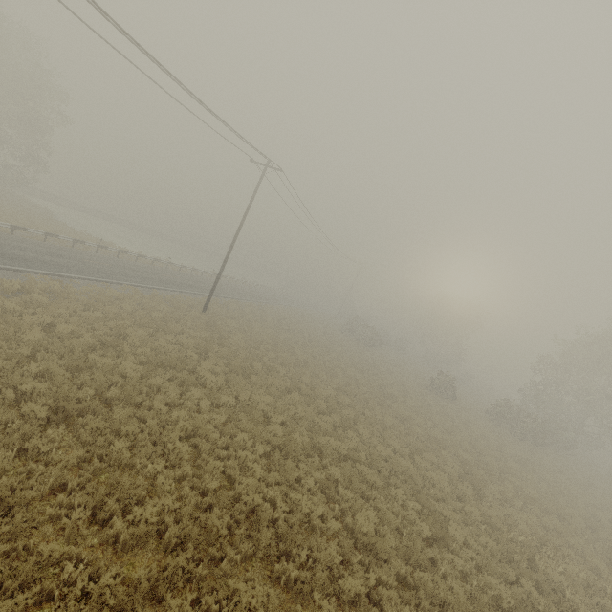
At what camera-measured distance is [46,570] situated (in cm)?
510

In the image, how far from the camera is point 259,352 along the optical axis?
62.8ft

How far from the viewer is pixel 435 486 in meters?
13.1

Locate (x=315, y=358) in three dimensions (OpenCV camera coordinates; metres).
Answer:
(0.72, 4.14, 24.28)

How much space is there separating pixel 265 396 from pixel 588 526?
59.1ft

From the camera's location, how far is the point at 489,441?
77.6 feet

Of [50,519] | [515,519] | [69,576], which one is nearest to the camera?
[69,576]

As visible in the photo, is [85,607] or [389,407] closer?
[85,607]

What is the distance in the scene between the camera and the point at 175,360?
12.8 meters

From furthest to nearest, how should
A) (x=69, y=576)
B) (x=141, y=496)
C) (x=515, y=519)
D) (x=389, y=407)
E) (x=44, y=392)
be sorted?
(x=389, y=407), (x=515, y=519), (x=44, y=392), (x=141, y=496), (x=69, y=576)

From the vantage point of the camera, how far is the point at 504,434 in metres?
26.9

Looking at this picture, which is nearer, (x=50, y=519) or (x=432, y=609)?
(x=50, y=519)

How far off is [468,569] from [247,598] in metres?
7.34

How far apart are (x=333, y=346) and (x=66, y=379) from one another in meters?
26.0

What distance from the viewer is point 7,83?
95.6ft

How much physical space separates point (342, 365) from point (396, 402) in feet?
17.9

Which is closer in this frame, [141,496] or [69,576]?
[69,576]

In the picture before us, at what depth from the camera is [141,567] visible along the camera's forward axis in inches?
212

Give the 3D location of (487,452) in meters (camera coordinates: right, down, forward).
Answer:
(11.67, 9.45, 19.70)

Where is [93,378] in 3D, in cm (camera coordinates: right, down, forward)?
(-724, 246, 1041)
